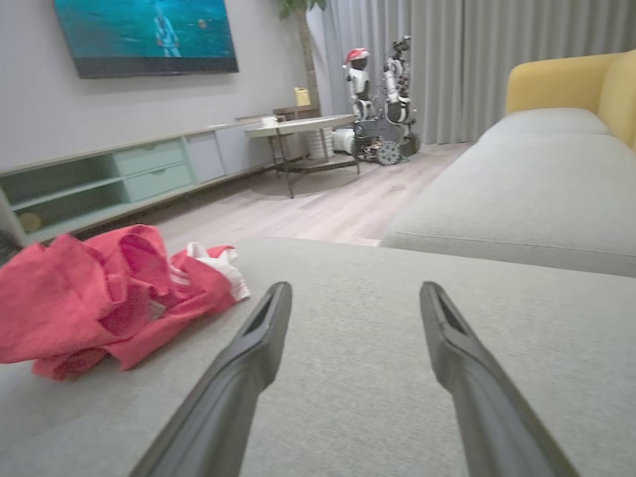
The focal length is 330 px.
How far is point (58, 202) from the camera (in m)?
1.804
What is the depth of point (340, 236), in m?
1.529
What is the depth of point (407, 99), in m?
2.806
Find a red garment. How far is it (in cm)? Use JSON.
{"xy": [85, 302], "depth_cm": 29.6}
